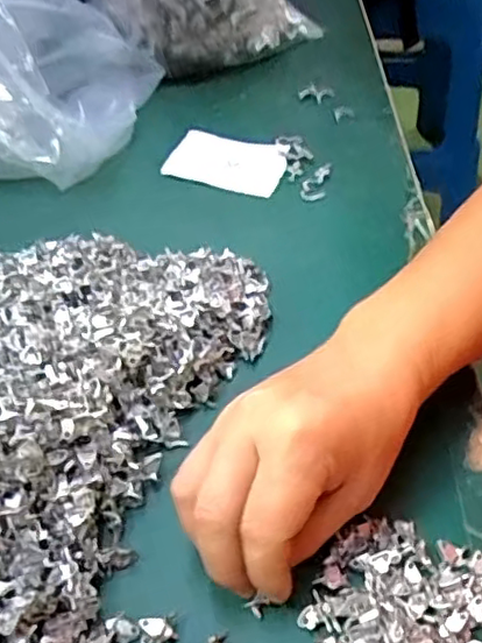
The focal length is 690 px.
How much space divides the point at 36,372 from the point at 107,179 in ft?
0.64

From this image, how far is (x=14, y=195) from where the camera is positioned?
1.589 ft

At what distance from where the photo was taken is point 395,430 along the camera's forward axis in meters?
0.28

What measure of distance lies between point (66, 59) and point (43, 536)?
36.6 centimetres

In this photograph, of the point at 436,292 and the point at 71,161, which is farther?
the point at 71,161

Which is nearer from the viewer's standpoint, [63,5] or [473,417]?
[473,417]

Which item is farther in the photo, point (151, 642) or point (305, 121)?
point (305, 121)

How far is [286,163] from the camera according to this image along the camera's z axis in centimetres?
48.7

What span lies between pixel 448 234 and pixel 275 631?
0.666 feet

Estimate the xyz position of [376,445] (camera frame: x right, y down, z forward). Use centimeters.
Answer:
(5.5, 5.0, 26.7)

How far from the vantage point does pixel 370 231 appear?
1.450 ft

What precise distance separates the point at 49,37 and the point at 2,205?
12.3 centimetres

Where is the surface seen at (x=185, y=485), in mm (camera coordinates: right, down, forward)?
(-21, 66, 272)

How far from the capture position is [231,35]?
20.94 inches

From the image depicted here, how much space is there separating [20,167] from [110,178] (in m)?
0.06

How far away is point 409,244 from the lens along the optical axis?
431 millimetres

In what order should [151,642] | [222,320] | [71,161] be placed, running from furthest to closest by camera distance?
1. [71,161]
2. [222,320]
3. [151,642]

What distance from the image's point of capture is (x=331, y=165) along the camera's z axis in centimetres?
48.1

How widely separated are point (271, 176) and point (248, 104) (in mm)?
82

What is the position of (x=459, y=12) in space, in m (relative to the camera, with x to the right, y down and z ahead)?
(0.362, -0.497, 1.174)

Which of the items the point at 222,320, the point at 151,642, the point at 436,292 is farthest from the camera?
the point at 222,320

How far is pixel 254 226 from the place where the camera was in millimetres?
447

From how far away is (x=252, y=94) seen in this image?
54.5 cm
